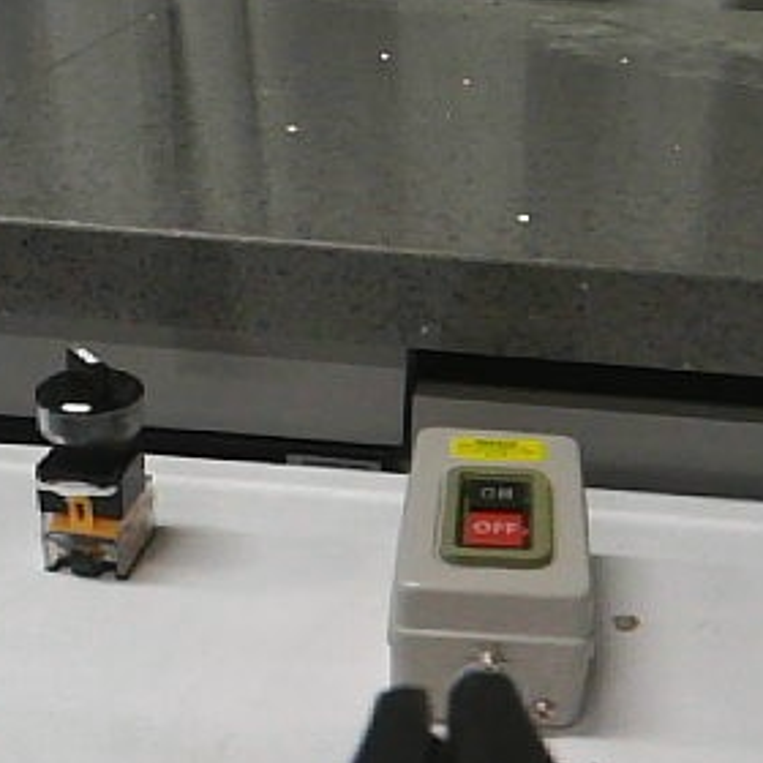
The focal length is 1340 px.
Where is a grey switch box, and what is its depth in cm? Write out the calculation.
Pixel: (491, 573)
Edge pixels: (396, 569), (589, 584)
Apparent size = sqrt((589 - 396)^2 + (584 - 569)^2) = 194 px
Real size ≈ 5.5 cm
Depth = focal length * real size / apparent size = 1340 * 5.5 / 194 = 38.0 cm
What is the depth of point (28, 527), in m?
0.48
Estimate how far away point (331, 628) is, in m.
0.44
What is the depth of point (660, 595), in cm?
46.4
